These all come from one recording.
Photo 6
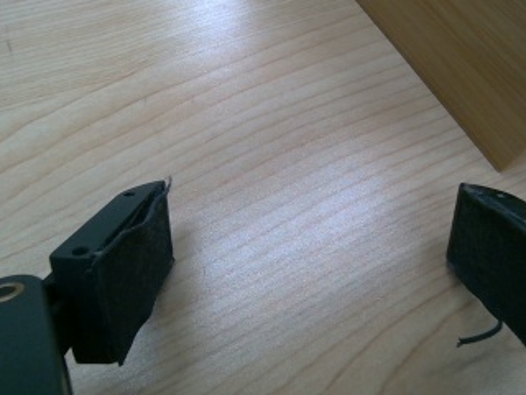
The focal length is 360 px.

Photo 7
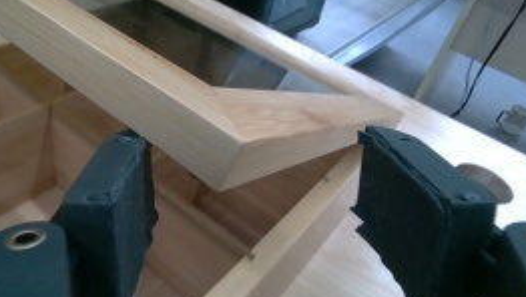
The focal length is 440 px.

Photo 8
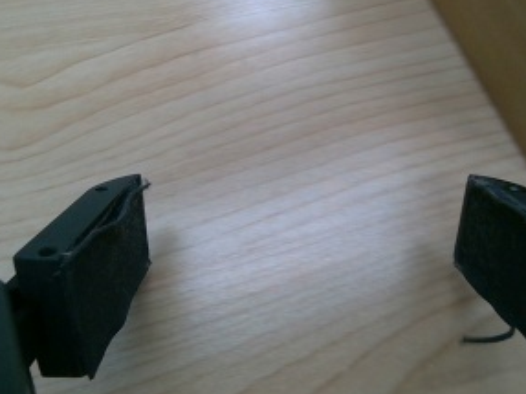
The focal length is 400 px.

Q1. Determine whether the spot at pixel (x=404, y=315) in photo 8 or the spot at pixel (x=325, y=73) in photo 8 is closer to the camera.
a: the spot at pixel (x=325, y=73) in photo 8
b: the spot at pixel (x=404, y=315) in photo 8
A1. b: the spot at pixel (x=404, y=315) in photo 8

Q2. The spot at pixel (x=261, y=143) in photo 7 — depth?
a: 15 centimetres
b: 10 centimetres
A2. b: 10 centimetres

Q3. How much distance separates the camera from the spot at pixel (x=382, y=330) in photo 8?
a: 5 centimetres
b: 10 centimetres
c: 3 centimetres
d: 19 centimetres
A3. b: 10 centimetres

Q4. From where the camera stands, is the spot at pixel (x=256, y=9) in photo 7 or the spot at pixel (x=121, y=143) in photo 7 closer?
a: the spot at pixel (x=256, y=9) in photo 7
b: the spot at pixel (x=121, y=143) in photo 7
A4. b: the spot at pixel (x=121, y=143) in photo 7

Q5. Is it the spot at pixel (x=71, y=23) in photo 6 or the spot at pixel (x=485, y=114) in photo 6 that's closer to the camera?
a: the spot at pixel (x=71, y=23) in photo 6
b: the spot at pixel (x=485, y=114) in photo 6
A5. b: the spot at pixel (x=485, y=114) in photo 6

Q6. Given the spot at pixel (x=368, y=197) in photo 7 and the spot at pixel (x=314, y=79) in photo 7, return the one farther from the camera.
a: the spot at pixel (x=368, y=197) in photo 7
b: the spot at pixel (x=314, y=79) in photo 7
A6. b: the spot at pixel (x=314, y=79) in photo 7

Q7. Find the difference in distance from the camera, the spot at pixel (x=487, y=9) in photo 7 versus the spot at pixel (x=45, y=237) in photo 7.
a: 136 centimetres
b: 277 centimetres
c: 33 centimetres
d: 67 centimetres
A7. a: 136 centimetres

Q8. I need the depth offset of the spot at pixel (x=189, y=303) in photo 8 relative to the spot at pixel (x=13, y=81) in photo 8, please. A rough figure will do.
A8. -3 centimetres

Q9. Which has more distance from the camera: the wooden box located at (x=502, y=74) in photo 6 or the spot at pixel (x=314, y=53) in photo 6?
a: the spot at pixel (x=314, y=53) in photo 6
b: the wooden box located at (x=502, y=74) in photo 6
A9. a: the spot at pixel (x=314, y=53) in photo 6

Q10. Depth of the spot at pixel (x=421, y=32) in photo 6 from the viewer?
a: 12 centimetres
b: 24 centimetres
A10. a: 12 centimetres

